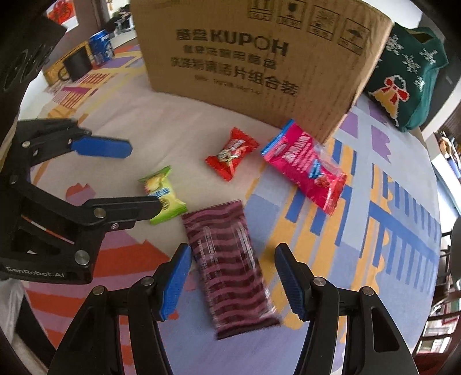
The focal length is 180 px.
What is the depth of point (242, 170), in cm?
15.0
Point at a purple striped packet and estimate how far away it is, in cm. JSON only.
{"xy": [230, 260], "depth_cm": 11.3}
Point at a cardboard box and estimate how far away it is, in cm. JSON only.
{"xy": [259, 58], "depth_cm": 10.6}
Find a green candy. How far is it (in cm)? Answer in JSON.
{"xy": [164, 196], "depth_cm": 12.4}
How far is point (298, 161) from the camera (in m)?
0.124
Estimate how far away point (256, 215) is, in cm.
13.5
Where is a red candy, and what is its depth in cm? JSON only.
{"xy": [232, 154], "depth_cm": 13.8}
